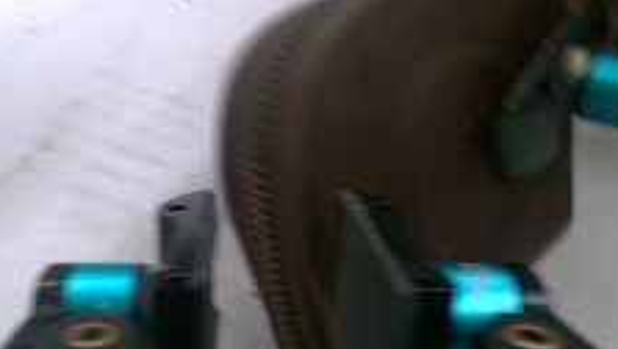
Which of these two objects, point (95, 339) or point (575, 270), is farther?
point (575, 270)

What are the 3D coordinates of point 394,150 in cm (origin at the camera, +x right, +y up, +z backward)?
(1.5, 0.4, -11.5)

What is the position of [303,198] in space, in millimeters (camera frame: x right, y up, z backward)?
(-1, -4, -102)

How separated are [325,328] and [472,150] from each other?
54 millimetres

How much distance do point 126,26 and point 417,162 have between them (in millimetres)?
161

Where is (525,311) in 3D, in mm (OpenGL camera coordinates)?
(27, -17, -78)

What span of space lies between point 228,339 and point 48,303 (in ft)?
0.236

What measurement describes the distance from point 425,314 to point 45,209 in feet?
0.393

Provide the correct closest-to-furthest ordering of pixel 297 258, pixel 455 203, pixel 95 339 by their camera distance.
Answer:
pixel 95 339 < pixel 297 258 < pixel 455 203

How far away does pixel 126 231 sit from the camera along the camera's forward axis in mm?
160

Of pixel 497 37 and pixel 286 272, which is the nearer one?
pixel 286 272

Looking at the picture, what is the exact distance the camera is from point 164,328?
75 millimetres

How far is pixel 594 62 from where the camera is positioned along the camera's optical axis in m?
0.147

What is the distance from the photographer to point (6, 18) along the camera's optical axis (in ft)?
0.731

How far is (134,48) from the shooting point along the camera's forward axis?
9.02 inches

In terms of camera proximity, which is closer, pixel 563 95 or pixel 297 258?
pixel 297 258

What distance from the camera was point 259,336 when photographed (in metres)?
0.147

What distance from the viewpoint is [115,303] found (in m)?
0.079

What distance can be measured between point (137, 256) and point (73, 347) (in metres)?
0.091

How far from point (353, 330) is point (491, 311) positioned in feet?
0.075

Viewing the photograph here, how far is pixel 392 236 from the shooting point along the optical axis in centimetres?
8.5

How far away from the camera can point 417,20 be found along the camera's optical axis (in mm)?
117

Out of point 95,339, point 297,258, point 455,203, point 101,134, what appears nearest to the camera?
point 95,339
